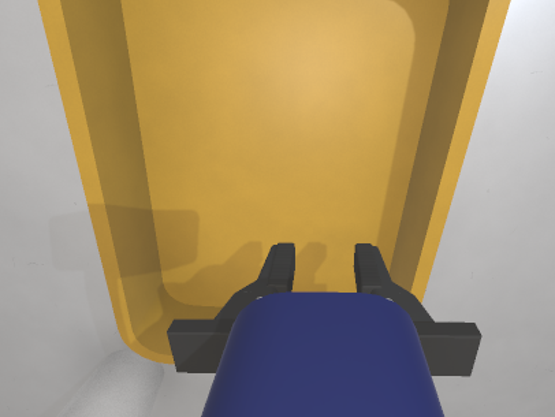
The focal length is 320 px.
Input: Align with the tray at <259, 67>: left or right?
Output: left
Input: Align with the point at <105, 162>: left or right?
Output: left
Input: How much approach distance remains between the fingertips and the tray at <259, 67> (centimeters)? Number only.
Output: 4.6
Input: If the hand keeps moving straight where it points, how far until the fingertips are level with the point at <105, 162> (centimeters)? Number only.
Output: 1.3
